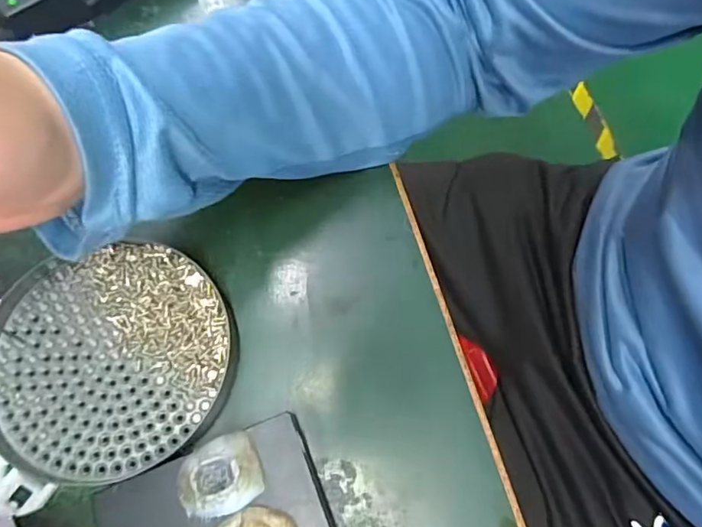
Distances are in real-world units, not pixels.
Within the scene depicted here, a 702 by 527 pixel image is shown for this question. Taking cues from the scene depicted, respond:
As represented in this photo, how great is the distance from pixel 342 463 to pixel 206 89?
7.28 inches

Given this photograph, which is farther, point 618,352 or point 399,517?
point 618,352

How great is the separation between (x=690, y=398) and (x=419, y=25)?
0.929 feet

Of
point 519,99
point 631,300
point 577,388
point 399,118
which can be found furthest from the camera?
point 577,388

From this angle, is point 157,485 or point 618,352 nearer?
point 157,485

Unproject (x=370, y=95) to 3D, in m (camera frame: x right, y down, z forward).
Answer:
(0.010, -0.085, 0.253)

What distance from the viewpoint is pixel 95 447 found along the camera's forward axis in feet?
0.818

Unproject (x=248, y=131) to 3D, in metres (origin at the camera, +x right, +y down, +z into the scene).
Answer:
(-0.043, -0.057, 0.222)

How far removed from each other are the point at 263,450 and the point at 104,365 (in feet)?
0.299

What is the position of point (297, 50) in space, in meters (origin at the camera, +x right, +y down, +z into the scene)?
(-0.023, -0.094, 0.224)

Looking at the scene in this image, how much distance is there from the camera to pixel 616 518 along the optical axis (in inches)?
15.82

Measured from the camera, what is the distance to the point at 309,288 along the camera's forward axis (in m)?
0.283

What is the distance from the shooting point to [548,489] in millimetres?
433

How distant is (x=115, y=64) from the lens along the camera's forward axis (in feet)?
0.568

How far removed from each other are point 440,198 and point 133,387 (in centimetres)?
34.0

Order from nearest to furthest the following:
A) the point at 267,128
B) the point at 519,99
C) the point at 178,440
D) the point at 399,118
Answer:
1. the point at 267,128
2. the point at 178,440
3. the point at 399,118
4. the point at 519,99

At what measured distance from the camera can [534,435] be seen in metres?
0.455

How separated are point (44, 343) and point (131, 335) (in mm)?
42

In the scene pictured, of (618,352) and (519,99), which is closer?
(519,99)

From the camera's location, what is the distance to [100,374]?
26.0 centimetres

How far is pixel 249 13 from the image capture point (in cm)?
22.0

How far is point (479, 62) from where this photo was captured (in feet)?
0.920

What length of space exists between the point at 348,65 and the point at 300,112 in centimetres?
3.5
